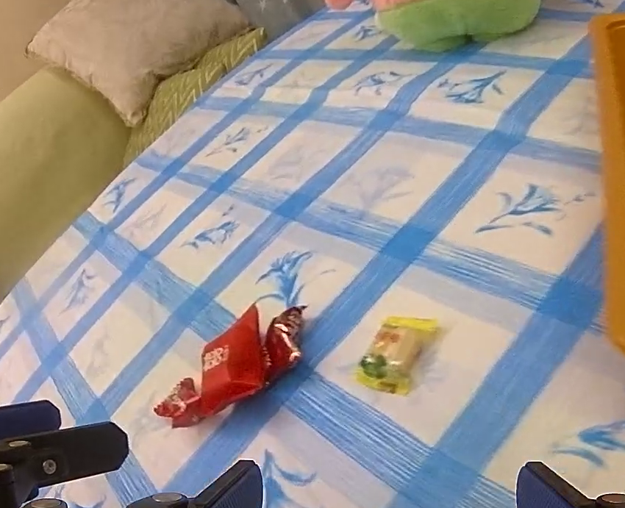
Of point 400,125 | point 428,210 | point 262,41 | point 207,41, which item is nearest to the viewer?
point 428,210

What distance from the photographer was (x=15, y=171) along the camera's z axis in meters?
1.256

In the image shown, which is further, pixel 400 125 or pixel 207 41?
pixel 207 41

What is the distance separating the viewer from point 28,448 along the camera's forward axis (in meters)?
0.169

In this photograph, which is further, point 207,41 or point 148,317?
point 207,41

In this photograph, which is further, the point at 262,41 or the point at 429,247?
the point at 262,41

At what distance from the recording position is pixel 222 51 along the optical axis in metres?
1.241

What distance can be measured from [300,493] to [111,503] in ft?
0.454

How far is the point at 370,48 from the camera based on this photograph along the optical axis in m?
0.603

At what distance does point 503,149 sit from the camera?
36.6 cm

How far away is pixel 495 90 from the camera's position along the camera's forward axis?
16.58 inches

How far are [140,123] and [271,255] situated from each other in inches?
39.29

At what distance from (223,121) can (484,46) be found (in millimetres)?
306

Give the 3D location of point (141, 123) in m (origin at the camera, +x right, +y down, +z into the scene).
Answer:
(-0.416, -0.323, 1.267)

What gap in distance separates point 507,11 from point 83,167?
3.862 feet

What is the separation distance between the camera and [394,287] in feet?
1.055

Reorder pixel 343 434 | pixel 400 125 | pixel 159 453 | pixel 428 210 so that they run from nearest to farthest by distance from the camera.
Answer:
pixel 343 434 → pixel 159 453 → pixel 428 210 → pixel 400 125

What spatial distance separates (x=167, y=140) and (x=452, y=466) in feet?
1.896

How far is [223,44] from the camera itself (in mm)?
1285

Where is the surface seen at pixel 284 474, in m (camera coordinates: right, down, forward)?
(-0.016, 0.110, 0.262)

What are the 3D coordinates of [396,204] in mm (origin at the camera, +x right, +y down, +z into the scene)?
(57, -34, 376)

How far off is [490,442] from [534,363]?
0.045 meters

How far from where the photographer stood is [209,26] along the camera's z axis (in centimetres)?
132.5
